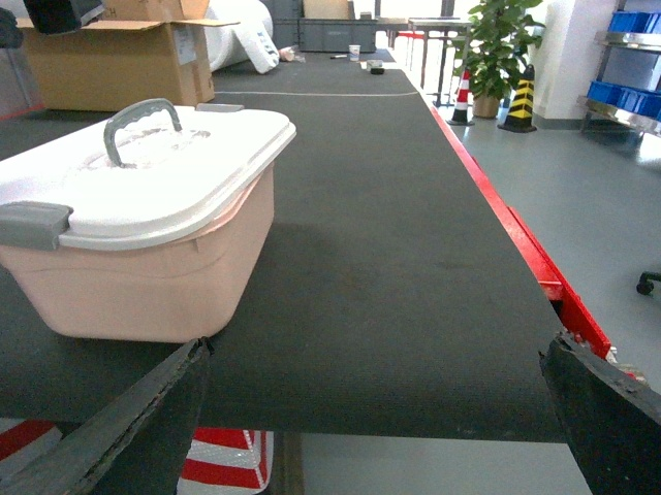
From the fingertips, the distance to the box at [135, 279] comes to 30.5 centimeters.
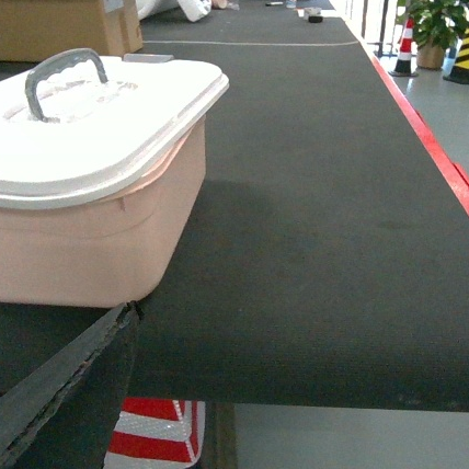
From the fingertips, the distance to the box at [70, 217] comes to 28.2 centimeters.
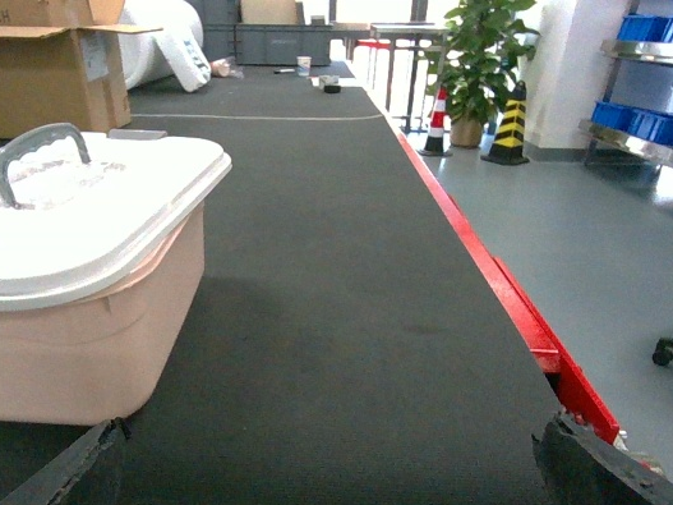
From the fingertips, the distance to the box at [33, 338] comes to 29.9 centimeters.
